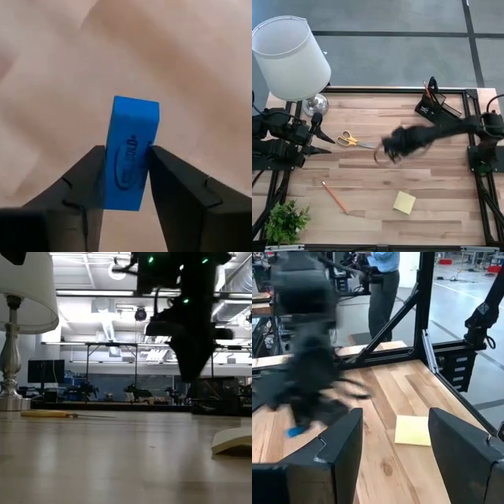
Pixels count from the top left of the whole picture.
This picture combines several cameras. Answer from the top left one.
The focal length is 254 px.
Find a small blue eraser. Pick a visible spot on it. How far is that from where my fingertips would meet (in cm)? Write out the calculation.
Where the fingertips would meet: pixel (131, 156), depth: about 10.9 cm
Small blue eraser: pixel (133, 151), depth: about 10.4 cm
Ahead = object depth - fingertip depth = 10.4 - 10.9 = -0.5 cm
Right of the fingertips: about 0.1 cm
Down from the fingertips: about -0.3 cm
Total distance = sqrt(ahead^2 + right^2 + down^2) = sqrt((-0.5)^2 + 0.1^2 + (-0.3)^2) = 0.6 cm
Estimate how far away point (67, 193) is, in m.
0.07
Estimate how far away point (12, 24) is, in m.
0.16
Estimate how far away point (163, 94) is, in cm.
18.0
